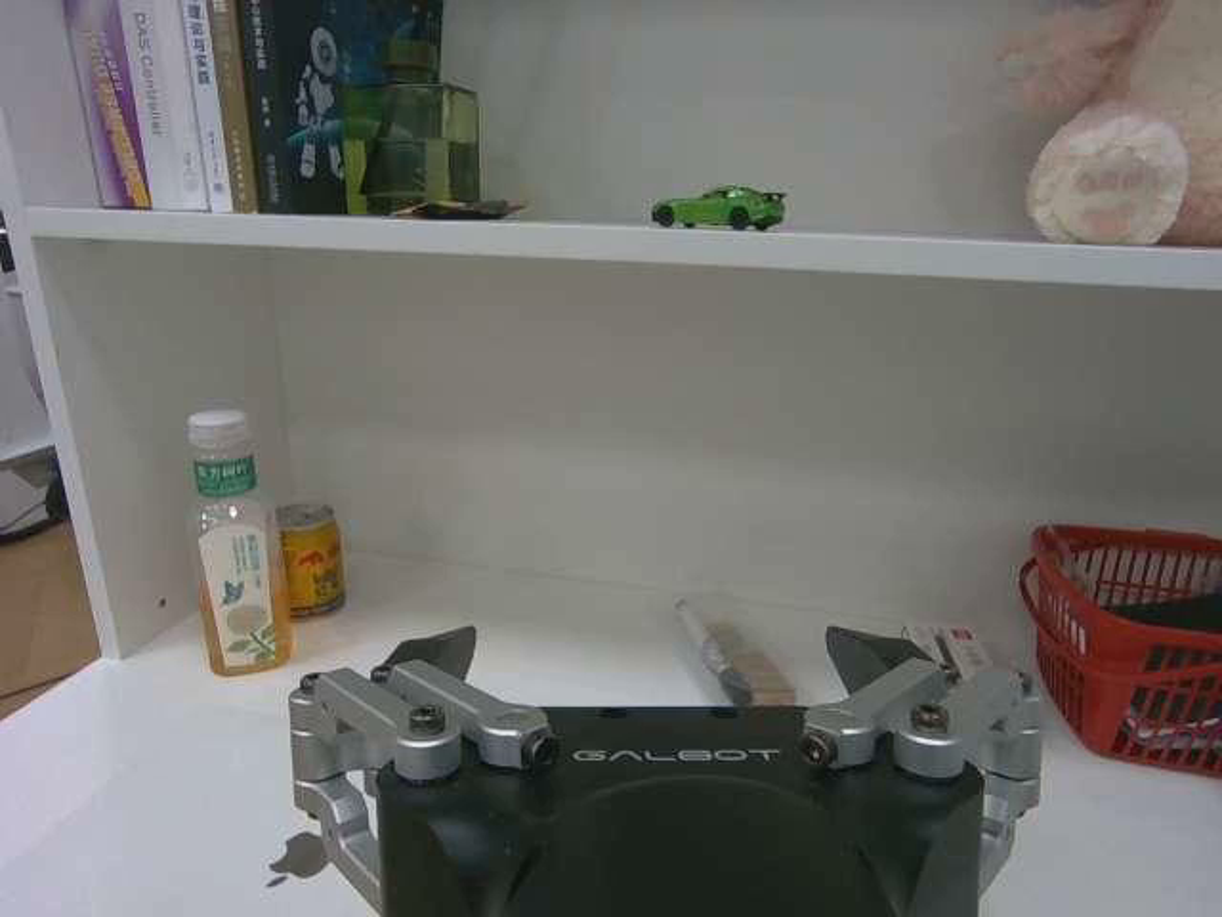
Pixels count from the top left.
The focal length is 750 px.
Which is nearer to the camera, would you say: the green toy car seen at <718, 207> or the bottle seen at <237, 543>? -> the green toy car
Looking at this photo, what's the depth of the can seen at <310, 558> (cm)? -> about 64.6 cm
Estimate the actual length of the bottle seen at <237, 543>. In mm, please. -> about 208 mm
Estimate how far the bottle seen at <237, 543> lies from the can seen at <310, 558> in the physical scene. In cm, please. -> about 9.7 cm
